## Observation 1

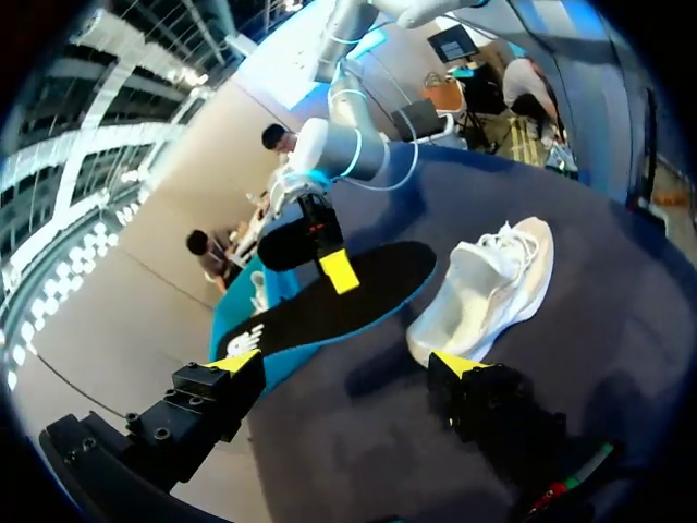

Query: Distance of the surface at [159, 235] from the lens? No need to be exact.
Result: 1.84m
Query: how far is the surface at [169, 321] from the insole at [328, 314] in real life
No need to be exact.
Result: 2.22m
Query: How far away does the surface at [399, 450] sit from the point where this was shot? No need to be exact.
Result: 0.27m
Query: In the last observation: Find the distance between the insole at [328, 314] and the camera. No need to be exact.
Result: 0.20m
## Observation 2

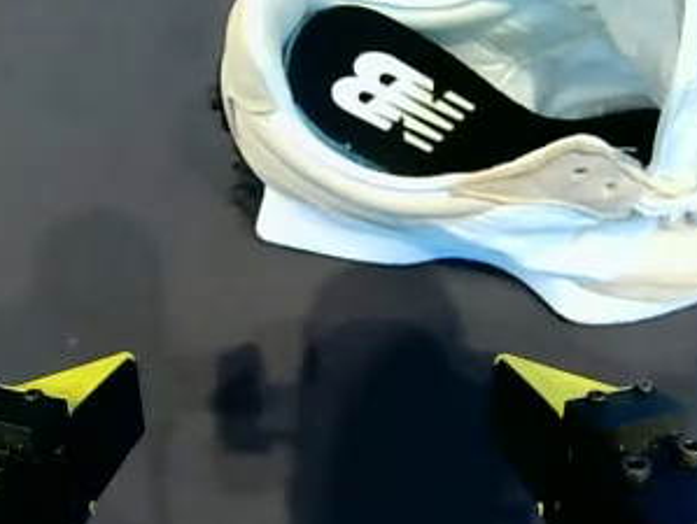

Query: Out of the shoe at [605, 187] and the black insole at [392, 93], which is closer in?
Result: the shoe
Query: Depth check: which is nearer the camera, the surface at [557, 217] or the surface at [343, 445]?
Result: the surface at [557, 217]
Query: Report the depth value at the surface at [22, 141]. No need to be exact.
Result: 0.26m
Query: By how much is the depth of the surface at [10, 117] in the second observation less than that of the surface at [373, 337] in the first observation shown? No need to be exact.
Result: 0.17m
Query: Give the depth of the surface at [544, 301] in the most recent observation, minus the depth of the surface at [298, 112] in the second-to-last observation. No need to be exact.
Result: -1.55m
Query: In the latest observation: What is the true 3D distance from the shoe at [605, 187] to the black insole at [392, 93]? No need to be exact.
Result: 0.08m
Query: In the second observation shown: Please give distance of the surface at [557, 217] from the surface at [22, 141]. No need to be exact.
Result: 0.30m
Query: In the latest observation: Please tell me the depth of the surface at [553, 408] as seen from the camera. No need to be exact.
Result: 0.09m
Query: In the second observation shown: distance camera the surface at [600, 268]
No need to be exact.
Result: 0.18m
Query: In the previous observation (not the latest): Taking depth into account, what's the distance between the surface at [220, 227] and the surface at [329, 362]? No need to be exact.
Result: 1.98m
